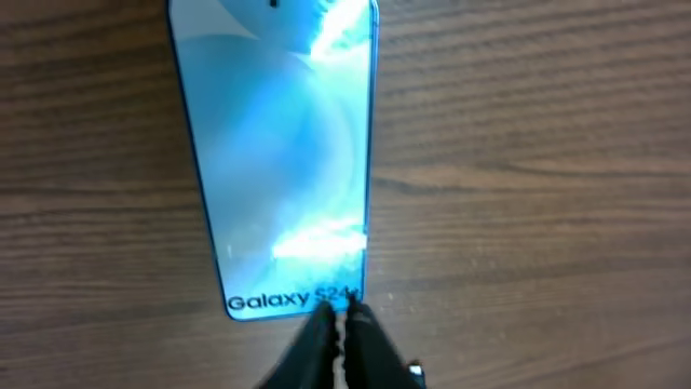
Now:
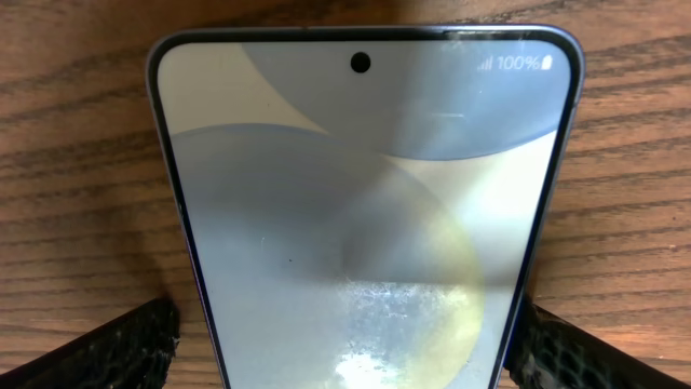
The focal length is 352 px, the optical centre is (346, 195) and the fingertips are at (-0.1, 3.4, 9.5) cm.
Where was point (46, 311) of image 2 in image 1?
[81, 175]
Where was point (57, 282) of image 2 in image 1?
[91, 152]
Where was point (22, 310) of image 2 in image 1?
[64, 175]
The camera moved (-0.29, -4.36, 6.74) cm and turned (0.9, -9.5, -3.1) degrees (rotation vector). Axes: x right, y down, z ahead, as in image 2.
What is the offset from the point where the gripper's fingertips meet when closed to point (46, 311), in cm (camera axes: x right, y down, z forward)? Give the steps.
In image 1: (81, 175)
Lens distortion: small
Corrected for the turn = (81, 175) rotated by (-0.9, 9.5, 3.1) degrees = (164, 171)
Disparity in y = 171 − 311 = -140 px
Pixels from centre = 171 − 195 = -24 px
Depth = (focal length × move down − pixels from centre × move ahead) ÷ disparity = (352 × (-4.36) − (-24) × 6.74) ÷ (-140) = (-1534.72 − (-161.76)) ÷ (-140) = -1372.96 ÷ (-140) = 9.8 cm
Right of the camera = (x − centre x) × depth ÷ focal length = (46 − 346) × 9.8 ÷ 352 = -8.4 cm
Down from the camera = (y − centre y) × depth ÷ focal length = (311 − 195) × 9.8 ÷ 352 = 3.2 cm
From the fingertips = (right, down, depth) − fingertips = (-8.4, 3.2, 9.8) − (-0.1, 3.4, 9.5) = (-8.3, -0.2, 0.3) cm
Is that point where the fingertips would close? no
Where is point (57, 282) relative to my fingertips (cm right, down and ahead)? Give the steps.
In image 1: (91, 152)
Lens distortion: small
Corrected for the turn = (91, 152) rotated by (-0.9, 9.5, 3.1) degrees = (174, 151)
Disparity in y = 151 − 282 = -131 px
Pixels from centre = 151 − 195 = -44 px
Depth = (focal length × move down − pixels from centre × move ahead) ÷ disparity = (352 × (-4.36) − (-44) × 6.74) ÷ (-131) = (-1534.72 − (-296.56)) ÷ (-131) = -1238.16 ÷ (-131) = 9.5 cm
Right of the camera = (x − centre x) × depth ÷ focal length = (57 − 346) × 9.5 ÷ 352 = -7.8 cm
Down from the camera = (y − centre y) × depth ÷ focal length = (282 − 195) × 9.5 ÷ 352 = 2.3 cm
From the fingertips = (right, down, depth) − fingertips = (-7.8, 2.3, 9.5) − (-0.1, 3.4, 9.5) = (-7.7, -1.1, 0.0) cm
Is that point where the fingertips would close? no
